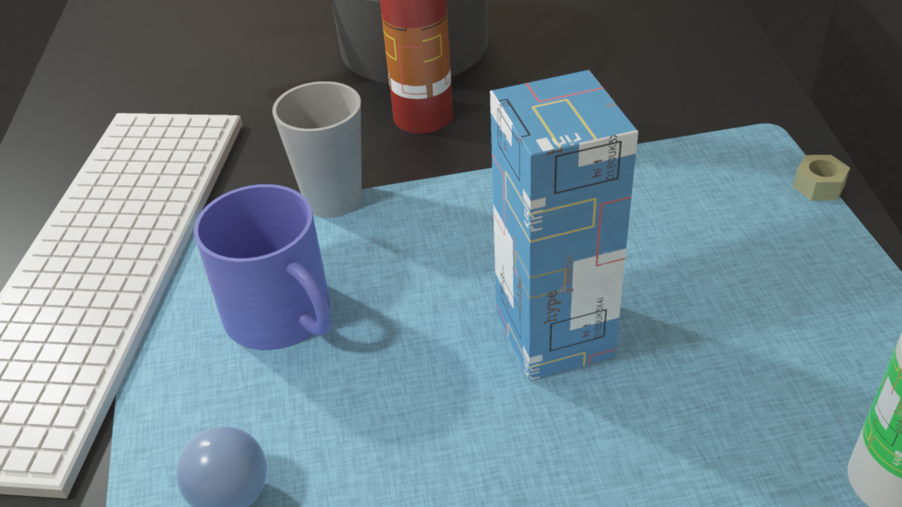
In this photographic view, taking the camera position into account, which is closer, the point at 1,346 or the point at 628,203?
the point at 628,203

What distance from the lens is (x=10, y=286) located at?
2.483 feet

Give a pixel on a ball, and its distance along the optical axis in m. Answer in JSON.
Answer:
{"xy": [221, 468], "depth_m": 0.567}

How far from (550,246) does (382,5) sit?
353 millimetres

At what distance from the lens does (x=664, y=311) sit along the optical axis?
2.343ft

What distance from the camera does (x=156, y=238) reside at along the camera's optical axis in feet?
2.582

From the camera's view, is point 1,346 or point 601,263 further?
point 1,346

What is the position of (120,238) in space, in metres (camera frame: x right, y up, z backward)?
(-0.282, 0.013, -0.789)

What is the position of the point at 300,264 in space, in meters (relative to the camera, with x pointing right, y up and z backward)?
(-0.109, -0.008, -0.669)

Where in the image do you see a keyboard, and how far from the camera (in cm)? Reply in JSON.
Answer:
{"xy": [97, 289], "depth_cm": 74.6}

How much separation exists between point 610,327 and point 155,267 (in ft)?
1.231

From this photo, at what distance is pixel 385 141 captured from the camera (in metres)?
0.902

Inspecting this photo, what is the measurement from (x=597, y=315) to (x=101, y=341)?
37.1 cm

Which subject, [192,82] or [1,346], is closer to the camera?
[1,346]

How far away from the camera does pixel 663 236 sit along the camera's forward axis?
2.551ft

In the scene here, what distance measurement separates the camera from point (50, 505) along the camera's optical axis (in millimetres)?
617

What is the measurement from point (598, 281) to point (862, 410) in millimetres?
205

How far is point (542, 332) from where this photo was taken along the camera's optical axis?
640 mm

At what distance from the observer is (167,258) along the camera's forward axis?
2.533ft
